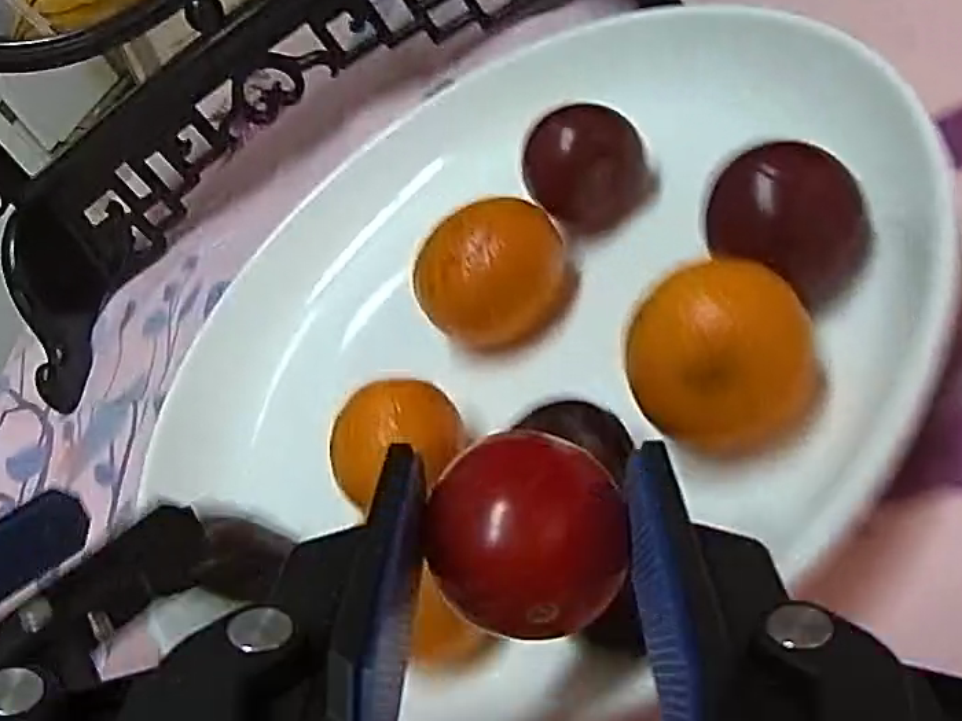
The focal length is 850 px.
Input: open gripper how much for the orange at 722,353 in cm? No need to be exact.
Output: About 4 cm across.
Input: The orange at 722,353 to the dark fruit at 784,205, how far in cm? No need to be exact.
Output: Looks like 4 cm.
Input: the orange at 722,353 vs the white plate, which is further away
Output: My answer is the white plate.
